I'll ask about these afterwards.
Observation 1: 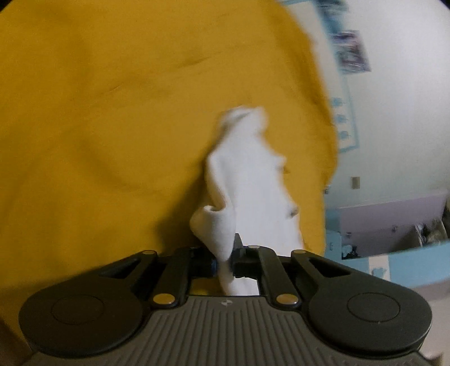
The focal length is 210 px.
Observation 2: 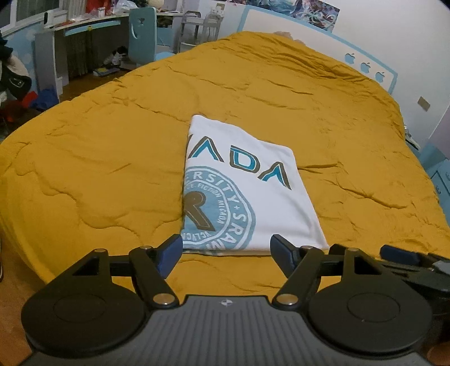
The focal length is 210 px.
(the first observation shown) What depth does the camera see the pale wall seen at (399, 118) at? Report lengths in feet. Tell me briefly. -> Somewhere near 4.8 feet.
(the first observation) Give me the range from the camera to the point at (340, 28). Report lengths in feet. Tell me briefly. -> Depth: 4.4 feet.
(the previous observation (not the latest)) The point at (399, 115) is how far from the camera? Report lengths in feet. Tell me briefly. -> Roughly 4.7 feet from the viewpoint.
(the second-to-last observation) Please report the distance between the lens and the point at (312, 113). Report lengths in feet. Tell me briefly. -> 4.8 feet or so.
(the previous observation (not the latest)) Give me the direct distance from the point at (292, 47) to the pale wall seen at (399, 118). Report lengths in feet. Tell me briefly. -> Around 4.1 feet.
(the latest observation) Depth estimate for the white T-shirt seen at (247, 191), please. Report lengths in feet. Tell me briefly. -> Around 1.1 feet.
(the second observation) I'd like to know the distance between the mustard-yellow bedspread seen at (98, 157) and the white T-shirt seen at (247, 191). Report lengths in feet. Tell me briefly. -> 0.9 feet or so.
